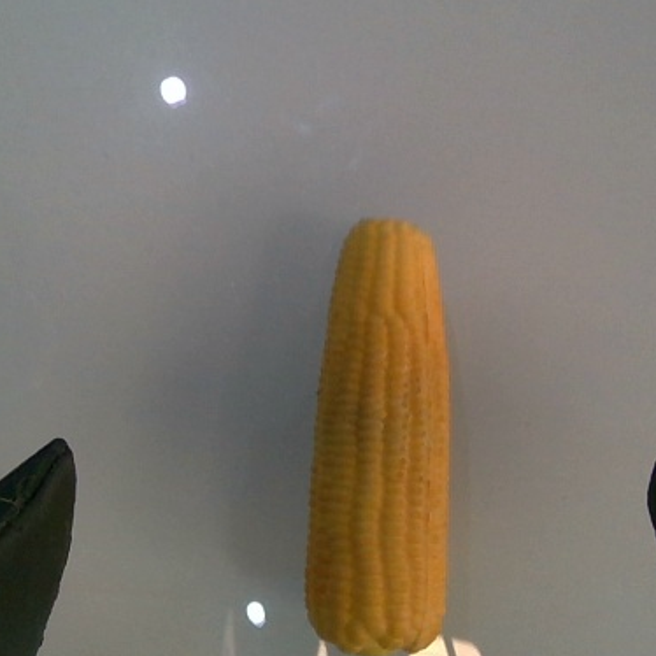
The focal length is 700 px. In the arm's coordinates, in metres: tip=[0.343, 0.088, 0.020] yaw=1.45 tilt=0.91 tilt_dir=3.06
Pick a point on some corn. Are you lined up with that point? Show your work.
Corn: at (383, 437)
Where the gripper would land if lowered straight down: (342, 541)
Gap right in the image ≈ 0.014 m
Gap up in the image ≈ 0.034 m
Image right, in the arm's axes = (cos(yaw), sin(yaw)) = (cos(1.45), sin(1.45)) = (0.121, 0.993)
Image up, in the arm's axes = (-sin(yaw), cos(yaw)) = (-0.993, 0.121)
Move = gap right × image right + gap up × image up = 0.014 × (0.121, 0.993) + 0.034 × (-0.993, 0.121) = (-0.032, 0.018) m
New position = tip + move = (0.343, 0.088) + (-0.032, 0.018) = (0.311, 0.106) m
Length of the move = √((-0.032)² + 0.018²) = 0.037 m
Lined up (within 0.02 m)? 0.037 ≥ 0.02, so no
